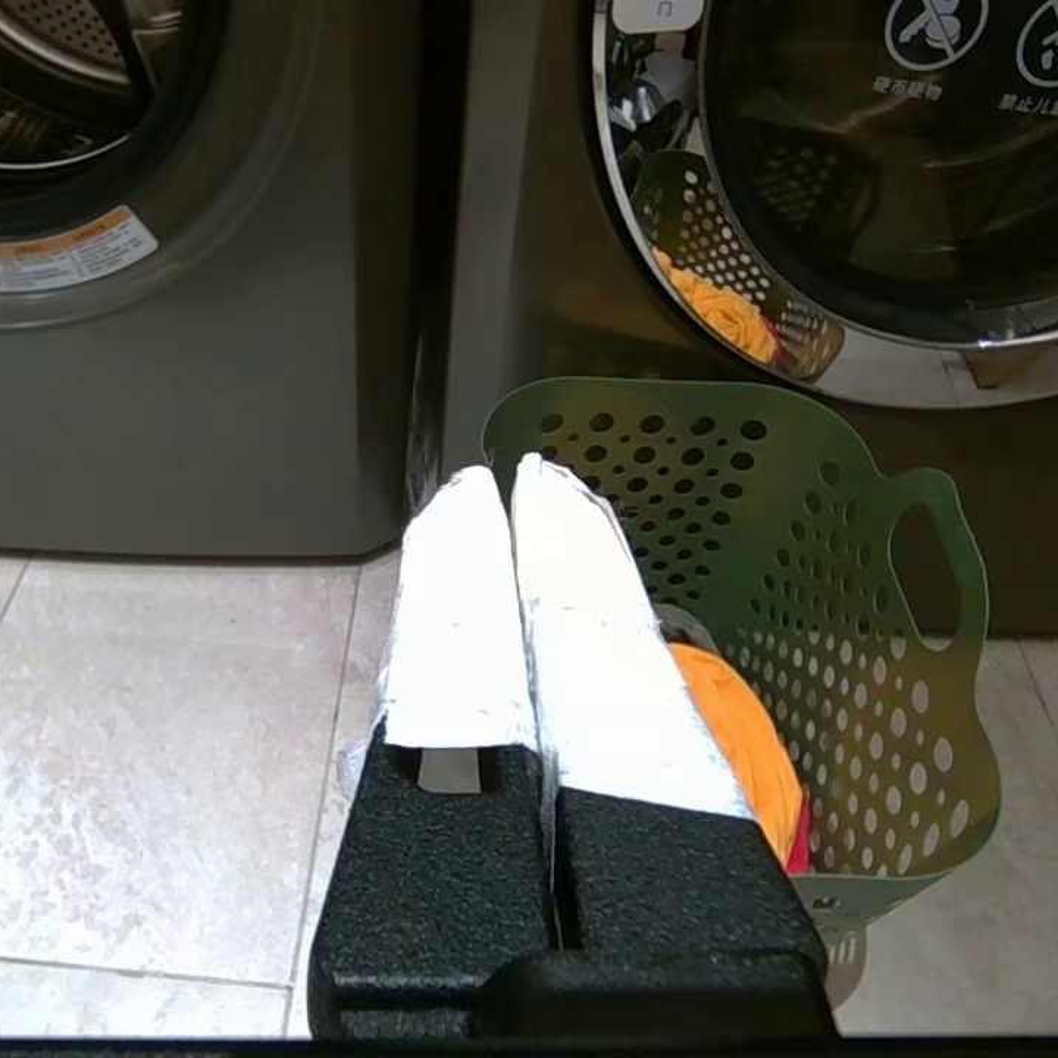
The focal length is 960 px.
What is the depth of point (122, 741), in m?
0.829
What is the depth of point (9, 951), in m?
0.703
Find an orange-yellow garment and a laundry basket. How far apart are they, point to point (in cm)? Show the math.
Orange-yellow garment: at (735, 714), depth: about 72.3 cm
Laundry basket: at (748, 490), depth: about 77.1 cm
Offset across the image: about 17.4 cm
Depth offset = 77.1 - 72.3 = 4.8 cm
Distance = sqrt(offset across the image^2 + depth offset^2) = sqrt(17.4^2 + 4.8^2) = 18.0 cm
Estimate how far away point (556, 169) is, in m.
0.640
